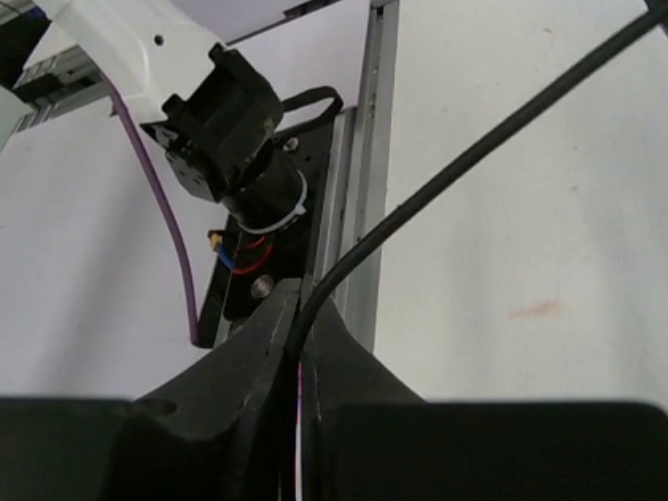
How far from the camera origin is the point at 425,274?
41.4 cm

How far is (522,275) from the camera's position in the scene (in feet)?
1.24

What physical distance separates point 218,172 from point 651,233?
270mm

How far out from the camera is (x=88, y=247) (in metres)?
0.64

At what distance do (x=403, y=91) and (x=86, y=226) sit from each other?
0.37 meters

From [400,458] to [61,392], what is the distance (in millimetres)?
561

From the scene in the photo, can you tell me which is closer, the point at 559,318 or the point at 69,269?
the point at 559,318

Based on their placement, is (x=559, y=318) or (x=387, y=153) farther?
(x=387, y=153)

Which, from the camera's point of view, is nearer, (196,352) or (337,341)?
(337,341)

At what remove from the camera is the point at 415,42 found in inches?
22.59

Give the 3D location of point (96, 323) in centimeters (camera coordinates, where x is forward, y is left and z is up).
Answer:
(55.9, 21.3, -6.5)

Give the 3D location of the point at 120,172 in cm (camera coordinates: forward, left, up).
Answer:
(70.4, 24.4, 8.9)

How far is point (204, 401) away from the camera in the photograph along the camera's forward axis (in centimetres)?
7.7

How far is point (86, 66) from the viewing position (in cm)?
87.9

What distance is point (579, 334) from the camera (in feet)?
1.12

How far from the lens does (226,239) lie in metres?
0.50

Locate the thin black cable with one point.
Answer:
(539, 102)

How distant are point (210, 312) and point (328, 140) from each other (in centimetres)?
17.8
